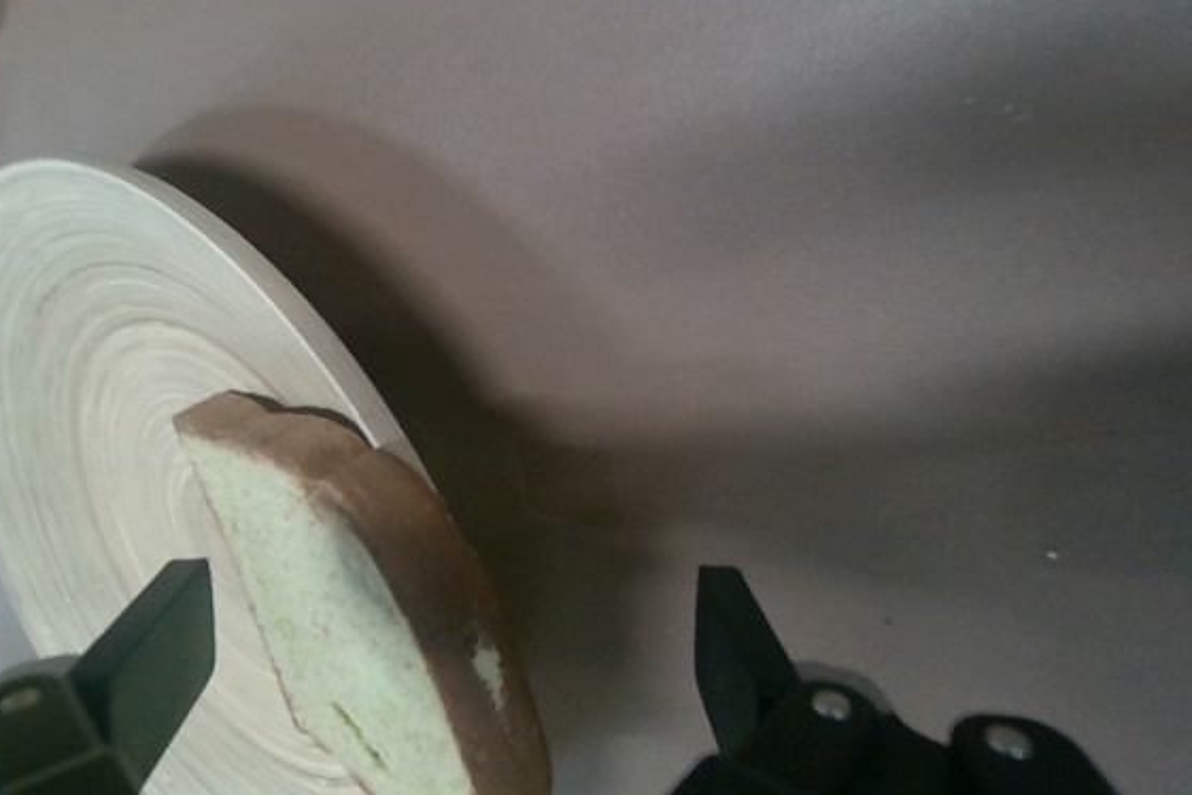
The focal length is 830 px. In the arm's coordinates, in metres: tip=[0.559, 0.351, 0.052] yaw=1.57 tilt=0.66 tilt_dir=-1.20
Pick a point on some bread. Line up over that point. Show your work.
Bread: at (377, 613)
Going straight down, the gripper lands at: (463, 587)
Gap right in the image ≈ -0.019 m
Gap up in the image ≈ -0.011 m
Image right, in the arm's axes = (cos(yaw), sin(yaw)) = (cos(1.57), sin(1.57)) = (0.001, 1.000)
Image up, in the arm's axes = (-sin(yaw), cos(yaw)) = (-1.000, 0.001)
Move = gap right × image right + gap up × image up = -0.019 × (0.001, 1.000) + (-0.011) × (-1.000, 0.001) = (0.011, -0.019) m
Target = tip + move = (0.559, 0.351) + (0.011, -0.019) = (0.570, 0.332) m
Length of the move = √(0.011² + (-0.019)²) = 0.022 m
Lined up before the move (within 0.02 m)? 0.022 ≥ 0.02, so no
